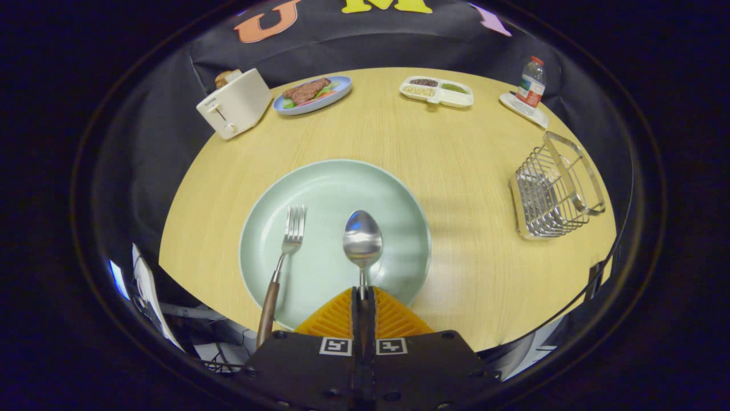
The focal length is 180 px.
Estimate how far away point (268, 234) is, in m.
0.193
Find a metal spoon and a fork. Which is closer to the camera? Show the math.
Metal spoon: pixel (361, 238), depth ≈ 17.2 cm
Fork: pixel (297, 210), depth ≈ 20.6 cm
Comparison: 17.2 < 20.6
Closer: metal spoon
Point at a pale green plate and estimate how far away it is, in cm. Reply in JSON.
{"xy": [338, 186], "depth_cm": 21.4}
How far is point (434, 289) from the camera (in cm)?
15.5
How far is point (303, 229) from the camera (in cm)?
19.6
